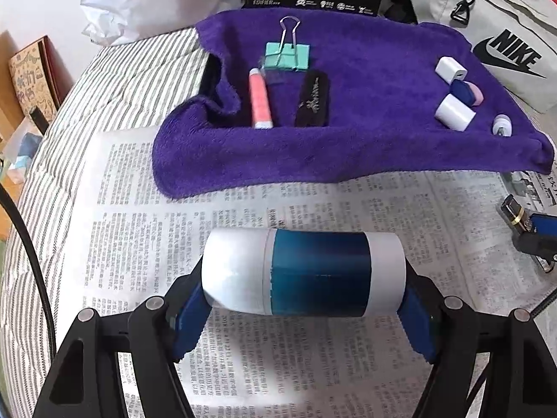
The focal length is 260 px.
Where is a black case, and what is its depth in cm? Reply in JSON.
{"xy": [314, 99], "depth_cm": 19.7}
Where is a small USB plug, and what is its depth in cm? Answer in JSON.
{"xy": [502, 124], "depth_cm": 21.4}
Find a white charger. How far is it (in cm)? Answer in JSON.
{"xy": [451, 69], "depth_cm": 25.2}
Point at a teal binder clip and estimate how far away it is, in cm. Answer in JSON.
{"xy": [287, 56], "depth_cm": 22.9}
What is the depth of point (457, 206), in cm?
17.7
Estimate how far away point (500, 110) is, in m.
0.240
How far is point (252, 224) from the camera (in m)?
0.153
